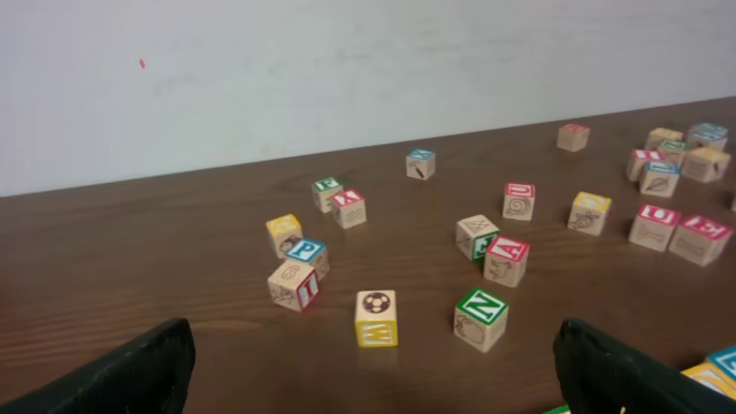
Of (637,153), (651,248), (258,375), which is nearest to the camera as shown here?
(258,375)

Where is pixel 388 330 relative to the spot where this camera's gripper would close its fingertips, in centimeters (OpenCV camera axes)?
(1.4, 5.7, 18.0)

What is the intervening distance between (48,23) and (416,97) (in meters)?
0.503

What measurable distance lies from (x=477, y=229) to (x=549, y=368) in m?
0.133

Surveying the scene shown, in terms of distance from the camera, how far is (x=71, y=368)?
0.291 metres

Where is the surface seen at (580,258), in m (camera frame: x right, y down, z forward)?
(0.199, 0.048, 0.352)

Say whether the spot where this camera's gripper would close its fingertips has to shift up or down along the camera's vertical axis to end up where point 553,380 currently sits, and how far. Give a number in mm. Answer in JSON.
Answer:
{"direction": "down", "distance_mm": 84}

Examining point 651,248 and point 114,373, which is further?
point 651,248

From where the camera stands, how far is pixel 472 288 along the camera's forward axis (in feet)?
1.087

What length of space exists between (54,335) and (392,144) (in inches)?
19.03

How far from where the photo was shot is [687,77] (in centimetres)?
65.4

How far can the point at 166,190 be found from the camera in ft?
1.784

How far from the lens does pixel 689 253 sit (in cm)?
33.5

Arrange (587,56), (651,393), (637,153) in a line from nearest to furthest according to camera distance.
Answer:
(651,393) < (637,153) < (587,56)

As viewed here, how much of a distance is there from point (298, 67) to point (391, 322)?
1.365ft

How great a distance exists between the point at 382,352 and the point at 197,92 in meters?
0.460

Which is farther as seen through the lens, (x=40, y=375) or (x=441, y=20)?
(x=441, y=20)

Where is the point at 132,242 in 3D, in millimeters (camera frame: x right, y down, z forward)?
(-280, 41, 436)

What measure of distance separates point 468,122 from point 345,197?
0.313 m

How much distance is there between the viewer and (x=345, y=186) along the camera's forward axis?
20.06 inches

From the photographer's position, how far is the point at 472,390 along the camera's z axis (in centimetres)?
25.1

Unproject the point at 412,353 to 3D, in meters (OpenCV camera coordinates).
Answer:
(0.031, 0.110, 0.280)

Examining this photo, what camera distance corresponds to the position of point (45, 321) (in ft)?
1.109

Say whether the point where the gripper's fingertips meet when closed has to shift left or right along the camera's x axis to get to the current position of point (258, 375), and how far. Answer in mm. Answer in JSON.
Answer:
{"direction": "left", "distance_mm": 82}

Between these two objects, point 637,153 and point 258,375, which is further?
point 637,153

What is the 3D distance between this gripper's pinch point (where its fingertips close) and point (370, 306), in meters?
0.190

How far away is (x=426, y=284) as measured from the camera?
34.0 cm
